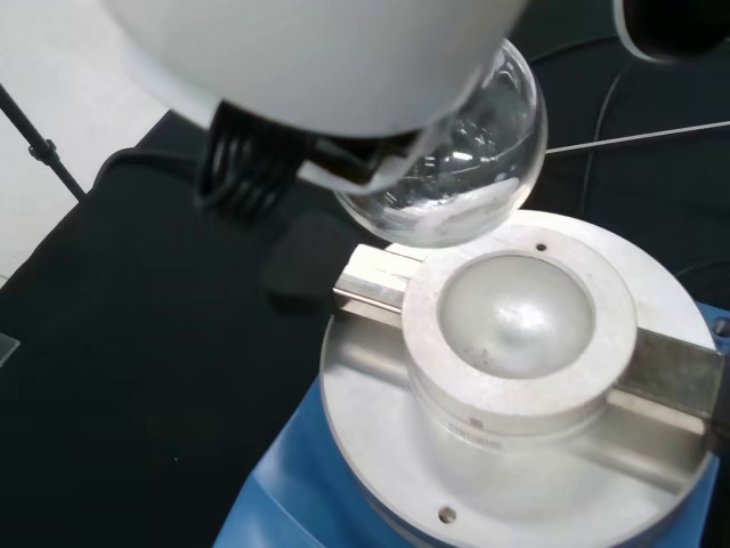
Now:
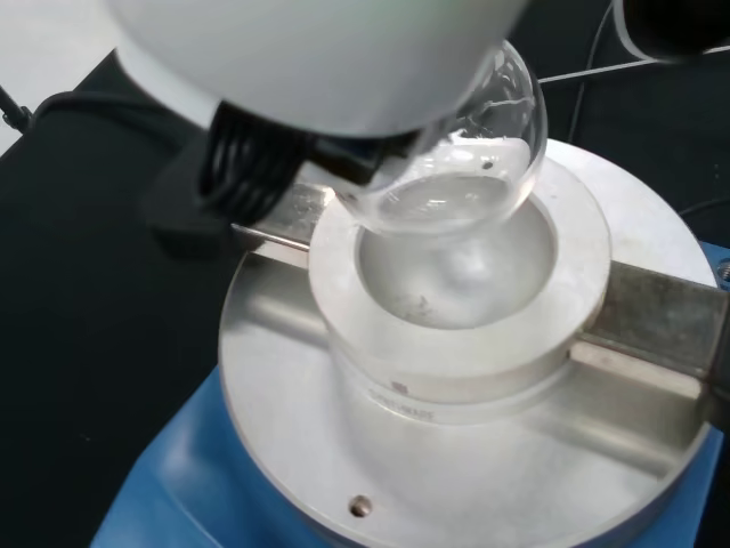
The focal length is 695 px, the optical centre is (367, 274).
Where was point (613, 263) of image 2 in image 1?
[638, 329]
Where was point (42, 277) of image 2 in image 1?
[123, 317]
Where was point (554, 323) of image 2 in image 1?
[597, 376]
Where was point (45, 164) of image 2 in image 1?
[117, 215]
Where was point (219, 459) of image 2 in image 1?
[314, 477]
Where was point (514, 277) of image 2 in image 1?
[561, 338]
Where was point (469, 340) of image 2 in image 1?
[532, 388]
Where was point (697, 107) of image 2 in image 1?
[690, 179]
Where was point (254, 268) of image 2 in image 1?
[344, 322]
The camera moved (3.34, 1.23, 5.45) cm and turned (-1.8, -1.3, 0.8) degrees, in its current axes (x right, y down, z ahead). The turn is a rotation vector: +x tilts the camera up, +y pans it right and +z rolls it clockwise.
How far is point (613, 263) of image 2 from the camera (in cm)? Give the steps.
Same point in image 1: (638, 329)
Lens distortion: small
Corrected for the turn = (638, 329) rotated by (1.8, 1.3, -0.8) degrees = (656, 304)
Parallax in x = 656 − 613 = 43 px
Pixels from centre = 656 − 367 = 289 px
Depth = (focal length × move right − pixels from centre × move ahead) / parallax = (695 × 3.34 − 289 × 5.45) / 43 = (2321.3 − 1575.05) / 43 = 746.25 / 43 = 17.4 cm
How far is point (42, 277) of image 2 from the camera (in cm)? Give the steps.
Same point in image 1: (123, 317)
Lens distortion: small
Corrected for the turn = (123, 317) rotated by (1.8, 1.3, -0.8) degrees = (141, 298)
Parallax in x = 141 − 42 = 99 px
Pixels from centre = 141 − 367 = -226 px
Depth = (focal length × move right − pixels from centre × move ahead) / parallax = (695 × 3.34 − (-226) × 5.45) / 99 = (2321.3 − (-1231.7)) / 99 = 3553 / 99 = 35.9 cm
